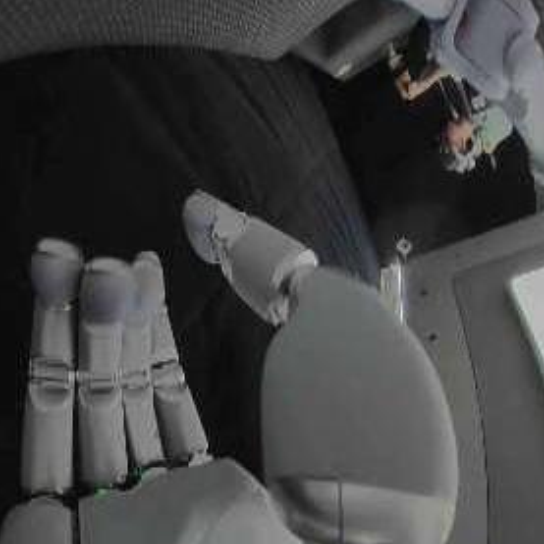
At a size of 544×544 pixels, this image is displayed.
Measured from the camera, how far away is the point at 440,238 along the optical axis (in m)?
3.437

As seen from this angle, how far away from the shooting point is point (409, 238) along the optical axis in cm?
365.9

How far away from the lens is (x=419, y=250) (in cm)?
366.2

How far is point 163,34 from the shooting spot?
29.8 cm

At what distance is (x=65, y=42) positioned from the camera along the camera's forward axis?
0.589 ft

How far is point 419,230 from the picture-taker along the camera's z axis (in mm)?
3542

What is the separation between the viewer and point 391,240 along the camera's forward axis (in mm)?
3776

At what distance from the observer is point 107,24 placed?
0.206 m
